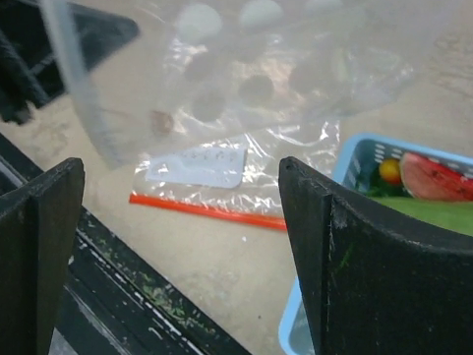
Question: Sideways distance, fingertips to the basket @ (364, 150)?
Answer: Right: 17.8 centimetres.

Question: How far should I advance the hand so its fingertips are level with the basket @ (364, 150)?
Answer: 13.3 centimetres.

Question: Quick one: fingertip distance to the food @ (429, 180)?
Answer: 29.5 centimetres.

